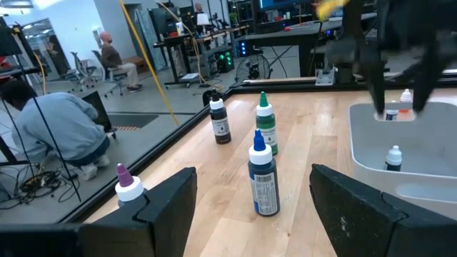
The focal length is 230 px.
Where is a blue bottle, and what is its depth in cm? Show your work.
Pixel: (262, 163)
Edge pixels: (249, 174), (276, 171)
Apparent size = sqrt((276 - 249)^2 + (174 - 171)^2) = 27 px
Actual size: about 3.4 cm
Depth = focal length * actual size / apparent size = 230 * 3.4 / 27 = 29.0 cm
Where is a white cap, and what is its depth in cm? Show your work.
Pixel: (394, 155)
Edge pixels: (394, 145), (394, 165)
Apparent size = 165 - 145 = 20 px
Actual size: about 2.7 cm
Depth = focal length * actual size / apparent size = 230 * 2.7 / 20 = 31.1 cm
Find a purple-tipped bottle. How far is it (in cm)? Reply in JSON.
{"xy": [129, 188], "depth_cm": 25.2}
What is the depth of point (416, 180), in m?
0.22
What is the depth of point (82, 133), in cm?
170.9
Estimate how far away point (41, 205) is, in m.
1.84
